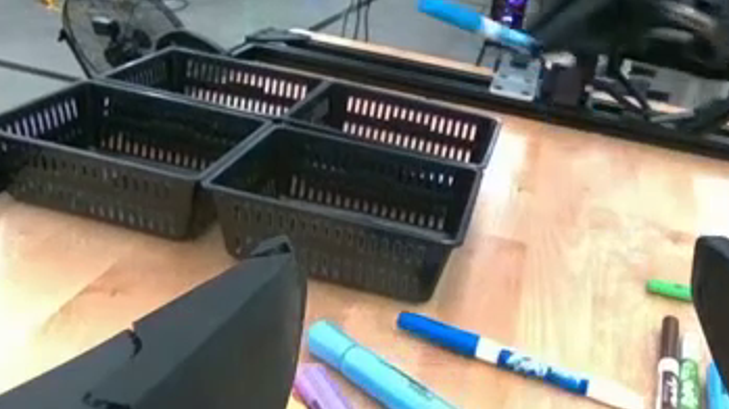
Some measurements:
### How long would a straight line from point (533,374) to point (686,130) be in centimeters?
45.0

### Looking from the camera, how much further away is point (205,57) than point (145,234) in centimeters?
17.7

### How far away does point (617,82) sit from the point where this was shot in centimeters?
73.4

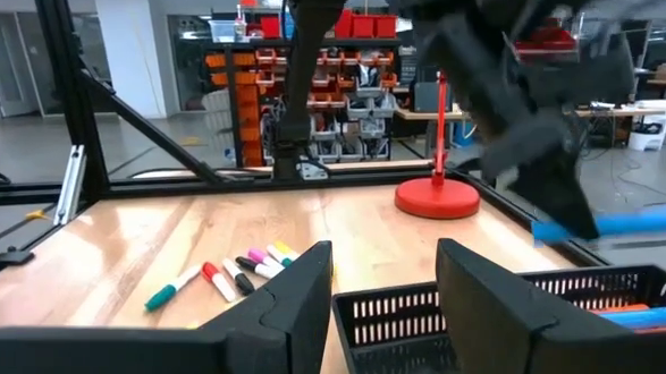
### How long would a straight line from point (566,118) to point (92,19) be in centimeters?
582.9

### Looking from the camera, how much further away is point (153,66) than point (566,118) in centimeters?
464.8

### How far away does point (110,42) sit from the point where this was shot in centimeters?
479.2

